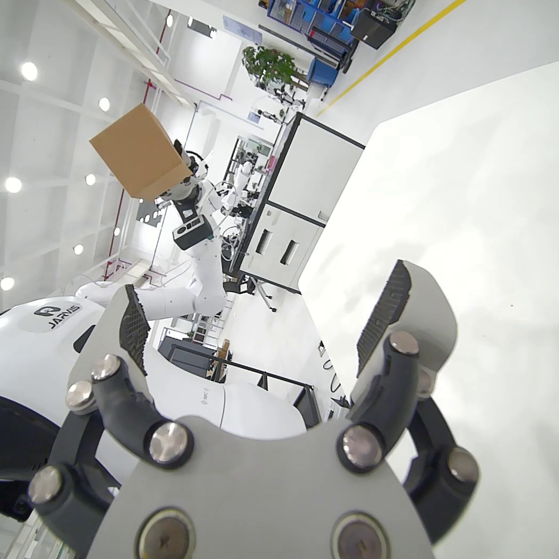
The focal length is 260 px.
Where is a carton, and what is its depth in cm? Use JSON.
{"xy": [140, 152], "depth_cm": 30.2}
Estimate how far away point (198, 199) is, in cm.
50.5
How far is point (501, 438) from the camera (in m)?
0.224
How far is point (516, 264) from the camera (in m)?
0.270
